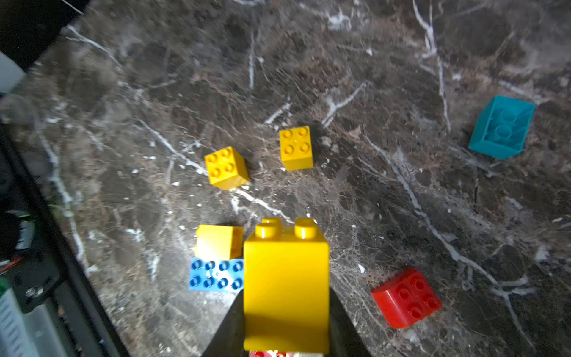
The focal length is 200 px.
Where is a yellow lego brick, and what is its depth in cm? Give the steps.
Position in the image: (286, 252)
Opposite edges: (244, 285), (328, 285)
Apparent size = 328 - 244 = 84 px
Physical size ≈ 3.1 cm
Depth = focal length · physical size / apparent size = 200 · 3.1 / 84 = 7.4 cm
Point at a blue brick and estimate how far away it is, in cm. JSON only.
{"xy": [502, 125], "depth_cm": 19.0}
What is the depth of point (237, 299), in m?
0.082
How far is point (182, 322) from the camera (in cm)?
23.2
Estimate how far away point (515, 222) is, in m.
0.193
